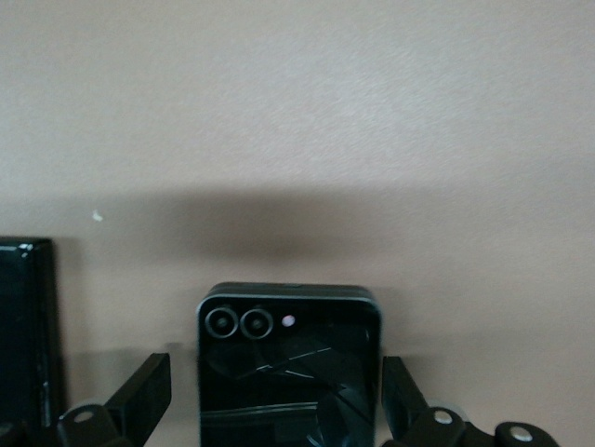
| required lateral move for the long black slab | left |
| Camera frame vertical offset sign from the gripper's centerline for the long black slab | up |
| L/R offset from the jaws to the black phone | 0.006m right |
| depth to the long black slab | 0.141m |
